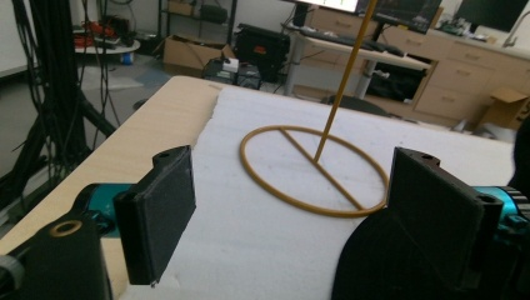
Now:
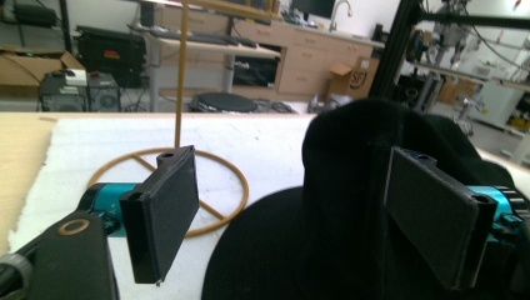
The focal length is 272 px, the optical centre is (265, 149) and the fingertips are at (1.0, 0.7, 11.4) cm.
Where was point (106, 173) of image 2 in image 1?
[256, 137]
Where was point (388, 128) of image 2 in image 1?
out of view
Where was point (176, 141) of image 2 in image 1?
[328, 125]
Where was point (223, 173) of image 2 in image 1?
[363, 166]
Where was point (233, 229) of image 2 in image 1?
[372, 223]
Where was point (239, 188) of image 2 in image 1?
[380, 185]
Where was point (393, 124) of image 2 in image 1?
out of view
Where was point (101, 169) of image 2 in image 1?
[253, 132]
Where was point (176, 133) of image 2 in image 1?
[330, 118]
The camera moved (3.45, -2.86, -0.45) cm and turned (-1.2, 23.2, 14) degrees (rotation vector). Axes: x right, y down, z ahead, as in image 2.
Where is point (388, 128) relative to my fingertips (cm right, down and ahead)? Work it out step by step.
In image 1: out of view, so can't triangulate
Depth ≈ 16.1 cm
Right of the camera = (x - centre x) · depth / focal length = (388 - 265) · 16.1 / 272 = 7.3 cm
Down from the camera = (y - centre y) · depth / focal length = (128 - 149) · 16.1 / 272 = -1.2 cm
From the fingertips = (right, down, depth) - fingertips = (7.3, -1.2, 16.1) - (1.0, 0.7, 11.4) = (6.3, -1.9, 4.7) cm
Would closing now pinch that exact spot? no
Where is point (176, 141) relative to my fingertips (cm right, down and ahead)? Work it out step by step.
In image 1: (328, 125)
Lens distortion: small
Without the rotation = (328, 125) rotated by (1.2, -23.2, -14) degrees = (209, 118)
Shift in x = 209 - 176 = 33 px
Pixels from centre = 209 - 265 = -56 px
Depth = (focal length · move right - pixels from centre · move ahead) / shift = (272 · 3.45 - (-56) · (-0.45)) / 33 = (938.4 - 25.2) / 33 = 913.2 / 33 = 27.7 cm
Right of the camera = (x - centre x) · depth / focal length = (176 - 265) · 27.7 / 272 = -9.1 cm
Down from the camera = (y - centre y) · depth / focal length = (141 - 149) · 27.7 / 272 = -0.8 cm
From the fingertips = (right, down, depth) - fingertips = (-9.1, -0.8, 27.7) - (1.0, 0.7, 11.4) = (-10.1, -1.5, 16.3) cm
Would closing now pinch that exact spot? no
